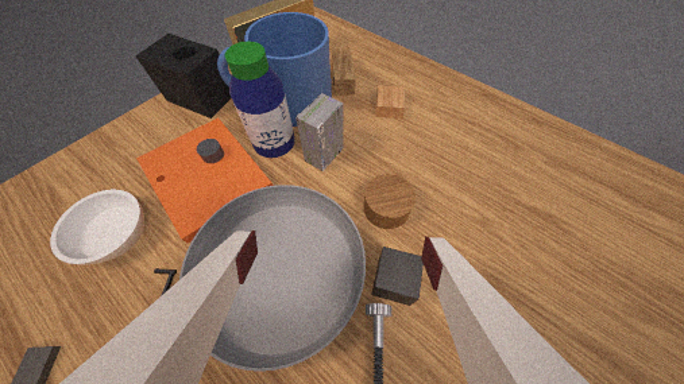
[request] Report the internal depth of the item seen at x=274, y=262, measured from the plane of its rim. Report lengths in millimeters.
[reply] About 23 millimetres.
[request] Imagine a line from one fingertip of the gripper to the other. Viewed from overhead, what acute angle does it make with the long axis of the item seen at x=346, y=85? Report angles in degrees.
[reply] About 84 degrees.
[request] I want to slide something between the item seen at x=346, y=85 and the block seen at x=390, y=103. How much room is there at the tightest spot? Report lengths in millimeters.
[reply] About 26 millimetres.
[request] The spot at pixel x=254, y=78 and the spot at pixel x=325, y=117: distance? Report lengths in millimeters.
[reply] About 62 millimetres.
